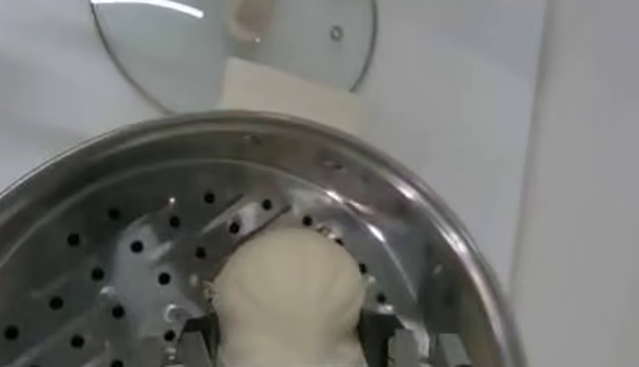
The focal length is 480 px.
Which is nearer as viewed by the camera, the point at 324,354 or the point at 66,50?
the point at 324,354

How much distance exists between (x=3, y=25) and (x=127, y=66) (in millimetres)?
103

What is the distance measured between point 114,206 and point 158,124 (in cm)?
5.7

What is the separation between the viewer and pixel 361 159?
9.64 inches

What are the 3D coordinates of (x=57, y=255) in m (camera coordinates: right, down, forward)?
(-0.136, 0.037, 0.235)

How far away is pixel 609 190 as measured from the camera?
500 mm

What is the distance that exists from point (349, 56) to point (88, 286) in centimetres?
35.1

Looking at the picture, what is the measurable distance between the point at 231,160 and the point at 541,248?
402 mm

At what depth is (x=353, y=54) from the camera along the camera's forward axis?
50.3cm

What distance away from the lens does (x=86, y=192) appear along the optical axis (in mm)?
234

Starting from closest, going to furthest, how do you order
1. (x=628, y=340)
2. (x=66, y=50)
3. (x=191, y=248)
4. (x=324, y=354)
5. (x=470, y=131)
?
(x=324, y=354)
(x=191, y=248)
(x=66, y=50)
(x=628, y=340)
(x=470, y=131)

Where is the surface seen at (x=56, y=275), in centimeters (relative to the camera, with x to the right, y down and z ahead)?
(-13.7, 4.8, 23.4)

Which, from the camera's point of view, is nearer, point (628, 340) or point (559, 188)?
point (628, 340)

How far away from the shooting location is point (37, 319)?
0.746 ft

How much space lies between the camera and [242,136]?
24.2 centimetres

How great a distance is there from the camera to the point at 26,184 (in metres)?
0.203

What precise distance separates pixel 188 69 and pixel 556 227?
412mm

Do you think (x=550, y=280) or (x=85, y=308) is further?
(x=550, y=280)

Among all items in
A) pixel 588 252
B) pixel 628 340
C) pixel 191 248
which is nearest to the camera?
pixel 191 248

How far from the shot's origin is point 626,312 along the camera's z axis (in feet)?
1.464

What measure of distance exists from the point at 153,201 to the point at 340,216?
0.106 m

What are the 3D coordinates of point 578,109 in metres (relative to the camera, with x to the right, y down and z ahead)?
(0.280, -0.079, 0.558)

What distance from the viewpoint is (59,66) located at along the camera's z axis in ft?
1.287
